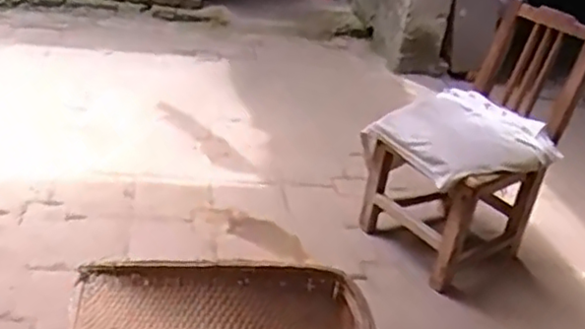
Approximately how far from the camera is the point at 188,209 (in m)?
1.728

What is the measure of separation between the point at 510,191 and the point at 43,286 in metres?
1.103

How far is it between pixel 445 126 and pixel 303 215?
47.2 centimetres

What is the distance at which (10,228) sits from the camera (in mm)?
1509

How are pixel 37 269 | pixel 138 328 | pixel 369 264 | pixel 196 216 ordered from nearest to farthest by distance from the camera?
pixel 138 328
pixel 37 269
pixel 369 264
pixel 196 216

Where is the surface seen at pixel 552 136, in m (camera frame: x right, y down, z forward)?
(0.646, -0.070, 1.621)

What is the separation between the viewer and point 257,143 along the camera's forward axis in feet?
7.727

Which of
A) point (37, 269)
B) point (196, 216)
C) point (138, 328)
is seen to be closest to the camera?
point (138, 328)

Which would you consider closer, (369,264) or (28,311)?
(28,311)

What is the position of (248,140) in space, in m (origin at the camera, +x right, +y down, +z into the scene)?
(-0.160, -0.088, 2.363)

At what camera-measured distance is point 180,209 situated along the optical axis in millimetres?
1716

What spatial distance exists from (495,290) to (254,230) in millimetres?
649

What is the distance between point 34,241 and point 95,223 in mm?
176

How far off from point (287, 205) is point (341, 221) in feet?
0.548

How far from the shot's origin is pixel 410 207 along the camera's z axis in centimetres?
190.0

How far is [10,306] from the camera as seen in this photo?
1.296m

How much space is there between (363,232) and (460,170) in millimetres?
336

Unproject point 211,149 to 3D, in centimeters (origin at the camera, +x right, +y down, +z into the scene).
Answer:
(-25.9, -4.9, 206.1)

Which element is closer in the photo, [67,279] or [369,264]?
[67,279]

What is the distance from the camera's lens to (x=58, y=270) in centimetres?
139.3

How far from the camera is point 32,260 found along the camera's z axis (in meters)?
1.413

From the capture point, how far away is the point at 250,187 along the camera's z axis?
1.913 metres

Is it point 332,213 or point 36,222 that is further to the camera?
point 332,213
